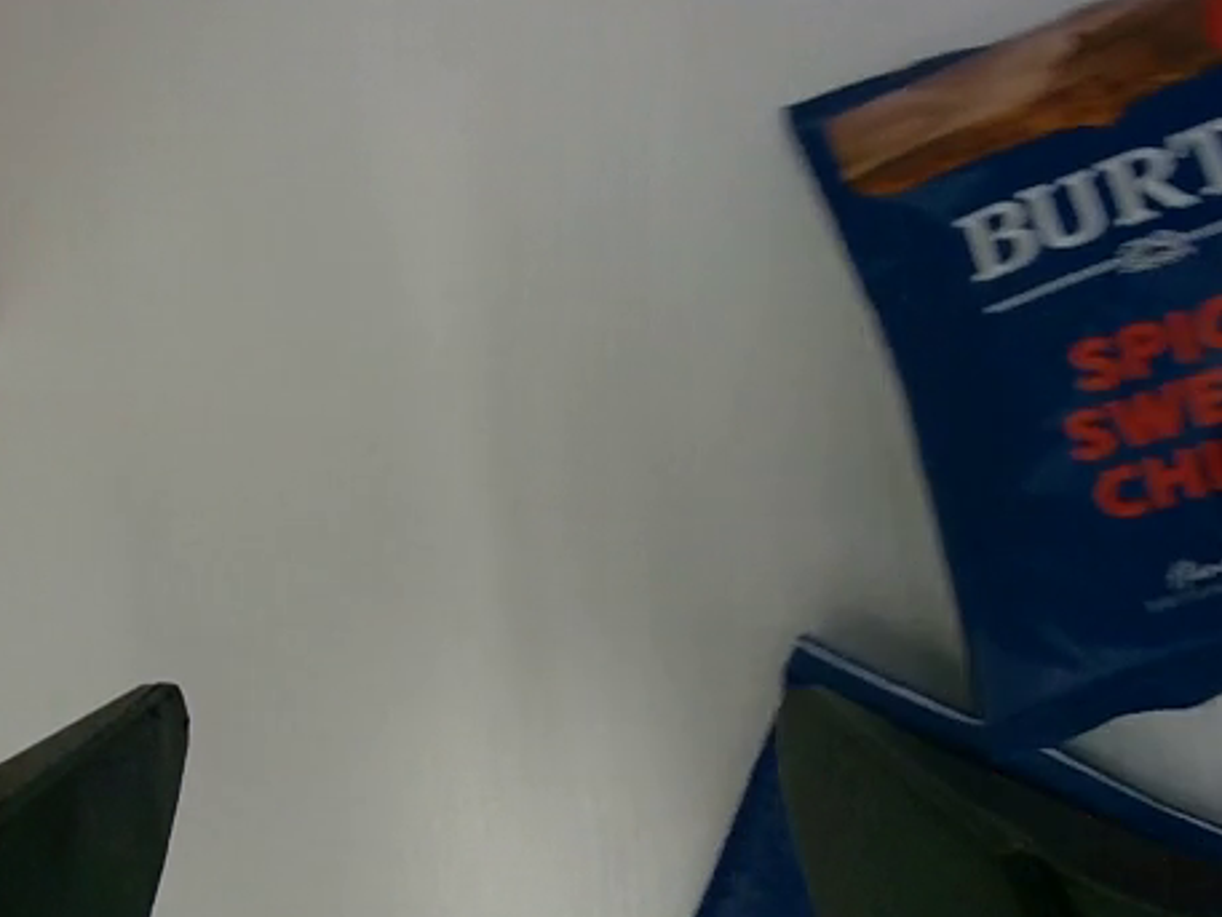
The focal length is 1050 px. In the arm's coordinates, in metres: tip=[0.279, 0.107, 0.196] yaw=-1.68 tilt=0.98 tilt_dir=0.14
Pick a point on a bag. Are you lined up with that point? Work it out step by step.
Bag: pixel (1081, 207)
Going straight down, the gripper lands at: (691, 672)
Offset right in the picture ~ 0.107 m
Offset up in the picture ~ 0.120 m
Picture right, in the arm's axes = (cos(yaw), sin(yaw)) = (cos(-1.68), sin(-1.68)) = (-0.109, -0.994)
Picture up, in the arm's axes = (-sin(yaw), cos(yaw)) = (0.994, -0.109)
Move = offset right * picture right + offset up * picture up = 0.107 * (-0.109, -0.994) + 0.120 * (0.994, -0.109) = (0.108, -0.119) m
Goal = tip + move = (0.279, 0.107) + (0.108, -0.119) = (0.387, -0.012) m
Distance to move = sqrt(0.108**2 + (-0.119)**2) = 0.161 m
Lined up (within 0.02 m)? 0.161 >= 0.02, so no
